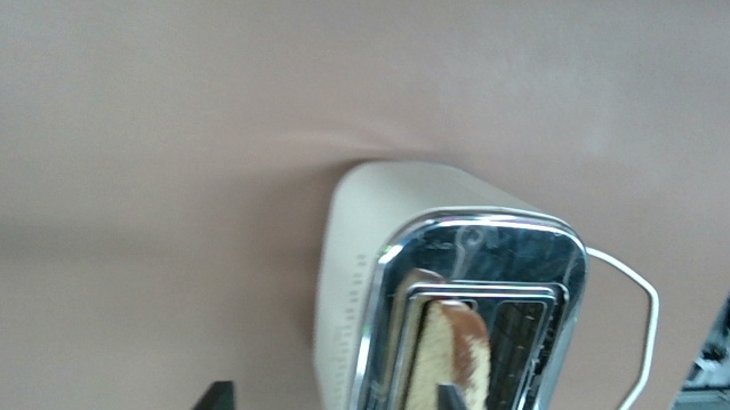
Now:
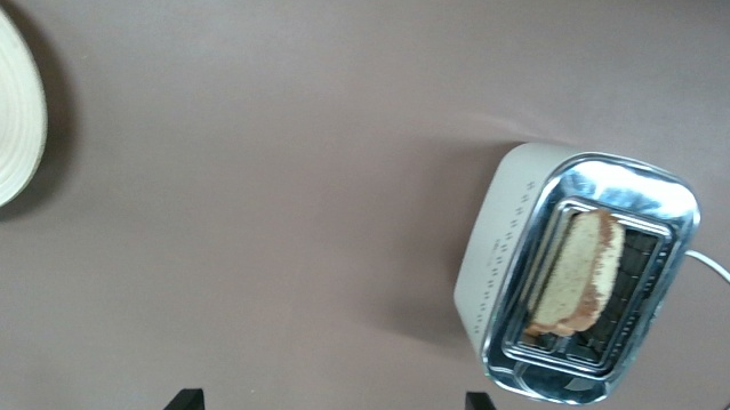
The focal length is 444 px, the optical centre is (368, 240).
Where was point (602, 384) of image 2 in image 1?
out of view
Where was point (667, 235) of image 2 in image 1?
[554, 299]
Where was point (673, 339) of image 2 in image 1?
[572, 341]
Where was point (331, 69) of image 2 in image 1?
[49, 100]
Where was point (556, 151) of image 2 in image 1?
[393, 195]
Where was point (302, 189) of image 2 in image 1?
[64, 278]
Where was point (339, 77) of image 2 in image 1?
[67, 111]
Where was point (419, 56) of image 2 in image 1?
[185, 63]
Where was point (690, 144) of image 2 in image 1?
[563, 127]
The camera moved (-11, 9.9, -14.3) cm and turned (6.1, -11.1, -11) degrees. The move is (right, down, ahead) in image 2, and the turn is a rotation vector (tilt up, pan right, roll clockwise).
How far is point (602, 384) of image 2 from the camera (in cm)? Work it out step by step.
Same point in image 1: out of view, so can't triangulate
Depth ~ 44.1 cm
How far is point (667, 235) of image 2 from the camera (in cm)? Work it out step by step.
Same point in image 1: (554, 299)
Lens distortion: small
With the camera's turn undone = (554, 299) rotated by (-6.1, 11.1, 11) degrees = (649, 406)
Shift in y = 406 - 235 = 171 px
Pixels from centre = 406 - 240 = 166 px
Depth = (focal length * move down - pixels from centre * move ahead) / shift = (444 * 9.9 - 166 * (-14.3)) / 171 = (4395.6 - (-2373.8)) / 171 = 6769.4 / 171 = 39.6 cm
